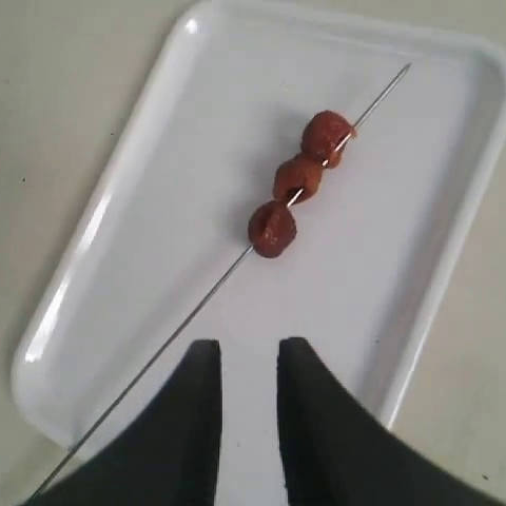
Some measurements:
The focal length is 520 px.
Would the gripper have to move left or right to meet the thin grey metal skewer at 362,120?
Easy: right.
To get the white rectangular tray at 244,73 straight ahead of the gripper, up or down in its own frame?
The gripper should go up.
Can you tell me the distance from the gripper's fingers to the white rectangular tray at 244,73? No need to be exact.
21 centimeters.
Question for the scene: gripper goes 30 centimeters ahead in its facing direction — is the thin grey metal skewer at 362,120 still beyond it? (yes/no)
no
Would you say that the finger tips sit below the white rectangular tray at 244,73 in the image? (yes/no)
Yes.
